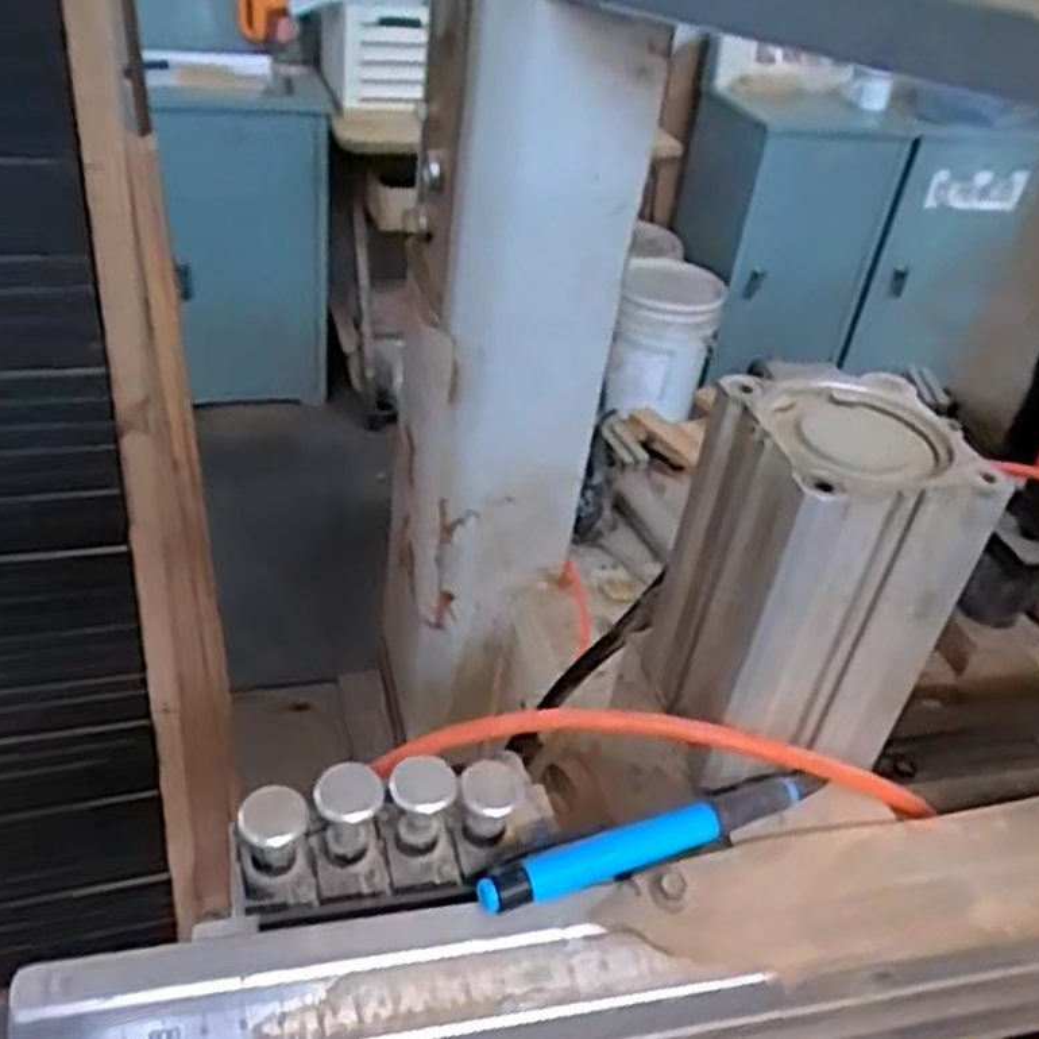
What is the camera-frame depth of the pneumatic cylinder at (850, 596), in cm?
32.2
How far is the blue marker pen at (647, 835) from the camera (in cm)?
30.7
